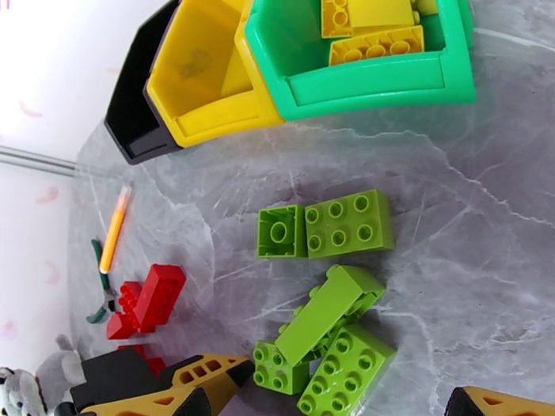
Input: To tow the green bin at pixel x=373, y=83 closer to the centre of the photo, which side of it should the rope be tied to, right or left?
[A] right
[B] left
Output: [B] left
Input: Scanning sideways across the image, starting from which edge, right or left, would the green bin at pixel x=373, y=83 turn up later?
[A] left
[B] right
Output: [A] left
